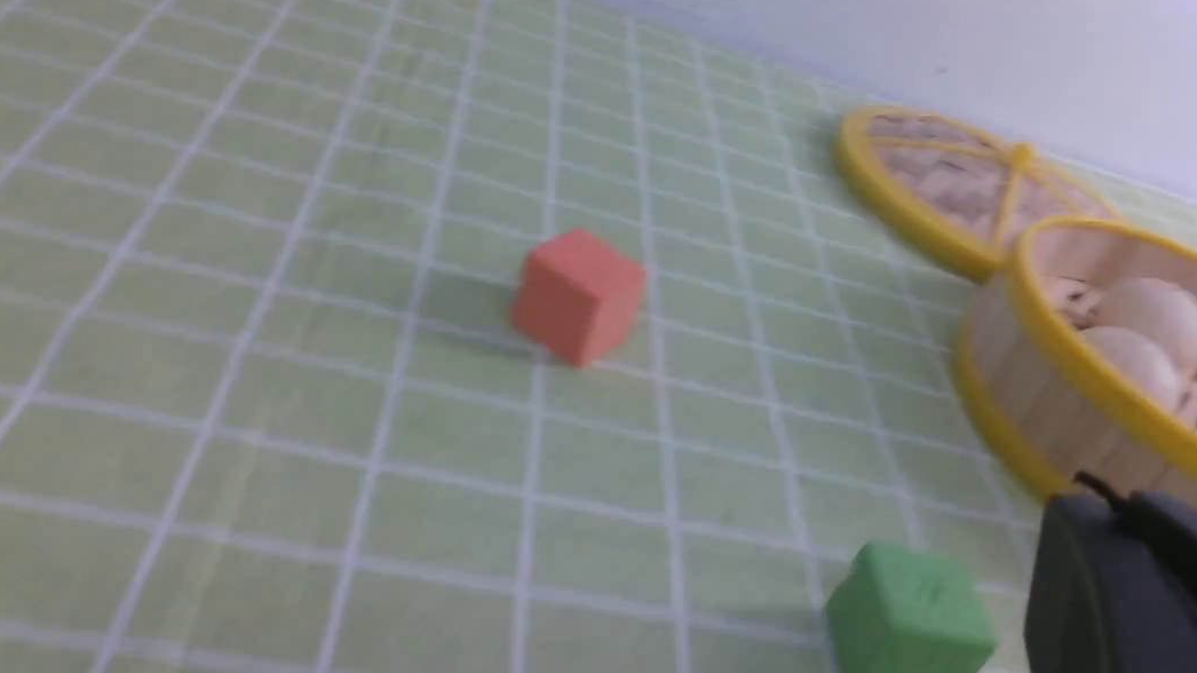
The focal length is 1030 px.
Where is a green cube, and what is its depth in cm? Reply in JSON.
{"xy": [912, 633], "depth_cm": 29.2}
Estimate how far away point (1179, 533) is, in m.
0.10
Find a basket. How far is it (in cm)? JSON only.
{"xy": [1064, 419], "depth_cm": 41.7}
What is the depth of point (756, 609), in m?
0.32
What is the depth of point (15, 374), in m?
0.29
